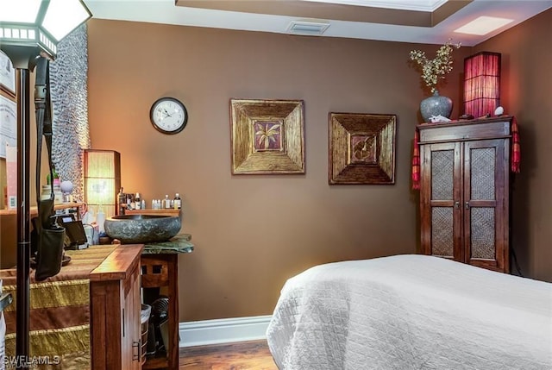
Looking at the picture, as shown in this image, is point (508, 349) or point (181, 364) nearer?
point (508, 349)

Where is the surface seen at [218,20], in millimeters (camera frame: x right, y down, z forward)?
(-446, -1282, 2871)

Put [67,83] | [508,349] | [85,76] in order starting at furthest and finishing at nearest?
[85,76], [67,83], [508,349]

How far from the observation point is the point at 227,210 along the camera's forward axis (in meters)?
3.06

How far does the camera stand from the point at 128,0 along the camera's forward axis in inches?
101

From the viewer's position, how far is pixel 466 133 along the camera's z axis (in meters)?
2.86

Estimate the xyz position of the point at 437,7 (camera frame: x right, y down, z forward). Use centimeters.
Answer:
(128, -141, 293)

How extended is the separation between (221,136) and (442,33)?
6.88ft

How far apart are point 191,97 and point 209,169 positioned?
605 millimetres

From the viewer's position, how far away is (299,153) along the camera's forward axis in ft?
10.4

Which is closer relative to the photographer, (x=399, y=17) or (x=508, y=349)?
(x=508, y=349)

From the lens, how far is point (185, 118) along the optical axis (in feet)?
9.74

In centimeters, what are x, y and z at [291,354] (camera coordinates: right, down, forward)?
(8, 87, 190)

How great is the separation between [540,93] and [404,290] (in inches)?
88.3

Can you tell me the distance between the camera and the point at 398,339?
143cm

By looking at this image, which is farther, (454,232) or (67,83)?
(454,232)

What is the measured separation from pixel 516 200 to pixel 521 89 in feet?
2.95

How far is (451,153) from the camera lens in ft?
9.62

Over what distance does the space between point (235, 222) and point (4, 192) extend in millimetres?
1826

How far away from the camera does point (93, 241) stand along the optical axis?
2.14 metres

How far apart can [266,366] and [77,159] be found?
1925 millimetres

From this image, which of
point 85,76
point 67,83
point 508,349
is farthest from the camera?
point 85,76

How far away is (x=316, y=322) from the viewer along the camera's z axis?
71.0 inches
